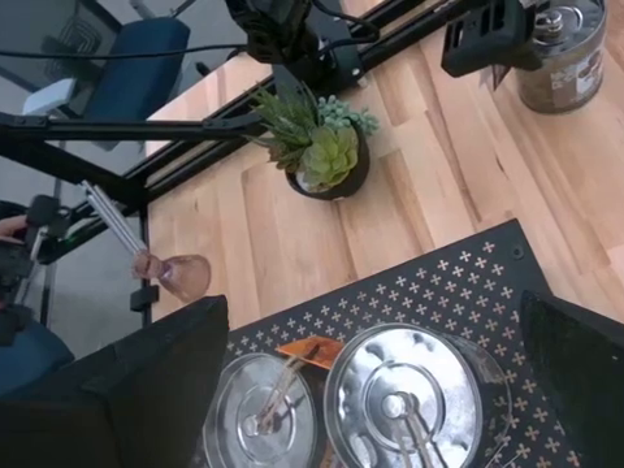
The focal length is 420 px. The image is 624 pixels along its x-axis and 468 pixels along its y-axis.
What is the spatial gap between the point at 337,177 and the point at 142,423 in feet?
1.301

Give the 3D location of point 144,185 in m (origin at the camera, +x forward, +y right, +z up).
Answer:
(0.728, -0.281, 0.082)

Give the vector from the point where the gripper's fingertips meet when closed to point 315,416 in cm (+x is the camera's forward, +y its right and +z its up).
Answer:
(10.2, -1.5, -7.2)

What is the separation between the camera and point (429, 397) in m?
0.186

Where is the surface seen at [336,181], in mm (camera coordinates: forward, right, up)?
(452, 26, 56)

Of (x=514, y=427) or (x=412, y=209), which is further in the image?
(x=412, y=209)

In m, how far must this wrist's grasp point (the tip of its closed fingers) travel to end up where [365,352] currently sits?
0.106

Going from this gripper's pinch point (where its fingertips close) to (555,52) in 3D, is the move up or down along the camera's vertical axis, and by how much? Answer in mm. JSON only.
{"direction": "up", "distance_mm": 170}

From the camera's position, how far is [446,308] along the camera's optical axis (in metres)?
0.278

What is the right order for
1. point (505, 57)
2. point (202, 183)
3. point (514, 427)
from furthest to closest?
point (202, 183), point (505, 57), point (514, 427)

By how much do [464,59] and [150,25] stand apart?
1.930 metres

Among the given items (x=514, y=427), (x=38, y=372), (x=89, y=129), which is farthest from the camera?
(x=38, y=372)

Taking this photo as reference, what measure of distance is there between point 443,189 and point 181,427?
1.350ft

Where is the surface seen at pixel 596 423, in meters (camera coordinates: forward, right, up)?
(0.076, 0.054, -0.036)

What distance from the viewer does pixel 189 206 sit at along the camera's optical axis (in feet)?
2.201

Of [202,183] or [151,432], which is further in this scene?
[202,183]

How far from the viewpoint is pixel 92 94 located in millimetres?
1912

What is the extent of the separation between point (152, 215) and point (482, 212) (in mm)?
528

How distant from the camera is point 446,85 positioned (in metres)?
0.484

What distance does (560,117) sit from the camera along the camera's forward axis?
403mm

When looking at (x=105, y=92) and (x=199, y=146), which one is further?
(x=105, y=92)

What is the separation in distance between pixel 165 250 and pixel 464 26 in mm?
533

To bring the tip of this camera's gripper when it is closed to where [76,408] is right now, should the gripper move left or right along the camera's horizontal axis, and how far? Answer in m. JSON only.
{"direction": "left", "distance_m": 0.048}

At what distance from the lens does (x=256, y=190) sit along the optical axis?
1.966ft

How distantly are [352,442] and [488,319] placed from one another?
12.2 cm

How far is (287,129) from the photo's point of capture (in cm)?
45.2

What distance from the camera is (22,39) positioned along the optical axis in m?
1.746
